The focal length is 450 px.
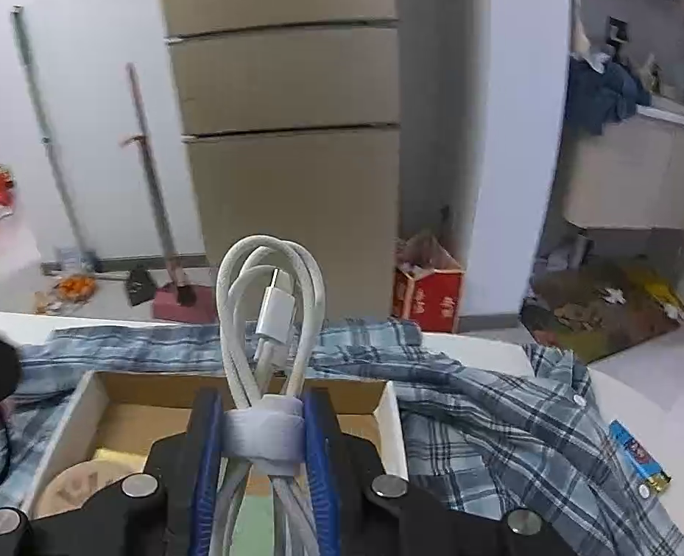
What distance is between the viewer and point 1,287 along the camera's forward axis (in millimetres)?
1663

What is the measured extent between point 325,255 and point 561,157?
0.80 meters

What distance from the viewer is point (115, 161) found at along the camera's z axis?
58.98 inches

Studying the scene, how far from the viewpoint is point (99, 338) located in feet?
1.31

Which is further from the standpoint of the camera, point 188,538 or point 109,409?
point 109,409

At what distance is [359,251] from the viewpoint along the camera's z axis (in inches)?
48.15

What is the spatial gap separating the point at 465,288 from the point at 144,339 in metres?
1.17

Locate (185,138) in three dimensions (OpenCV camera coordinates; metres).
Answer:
(-0.368, -0.341, 1.008)

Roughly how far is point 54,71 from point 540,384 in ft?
5.61

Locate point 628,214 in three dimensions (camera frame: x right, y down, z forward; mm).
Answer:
(983, -209, 1300)

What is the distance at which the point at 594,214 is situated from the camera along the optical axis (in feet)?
4.25

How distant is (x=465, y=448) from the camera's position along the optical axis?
323mm

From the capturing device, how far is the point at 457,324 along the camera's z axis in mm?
1458

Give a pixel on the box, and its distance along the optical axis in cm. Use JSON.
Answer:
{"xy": [395, 432], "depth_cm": 29.0}

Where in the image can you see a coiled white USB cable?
(269, 381)

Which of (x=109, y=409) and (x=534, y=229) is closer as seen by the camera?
(x=109, y=409)

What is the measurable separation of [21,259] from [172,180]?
1.05m

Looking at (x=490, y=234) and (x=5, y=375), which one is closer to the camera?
(x=5, y=375)

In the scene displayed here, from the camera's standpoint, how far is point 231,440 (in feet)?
0.34
